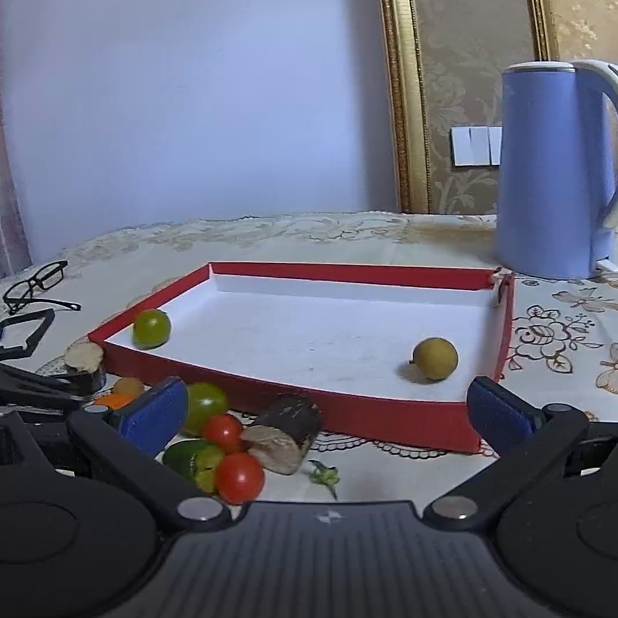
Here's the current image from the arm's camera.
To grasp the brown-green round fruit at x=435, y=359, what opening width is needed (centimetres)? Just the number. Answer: 3.0
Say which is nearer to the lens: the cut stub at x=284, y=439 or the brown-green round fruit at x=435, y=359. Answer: cut stub
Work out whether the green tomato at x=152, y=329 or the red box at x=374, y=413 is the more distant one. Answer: green tomato
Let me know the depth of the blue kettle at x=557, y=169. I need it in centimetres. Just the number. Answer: 38.9
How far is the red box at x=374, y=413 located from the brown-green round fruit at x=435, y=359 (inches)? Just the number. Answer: 2.9
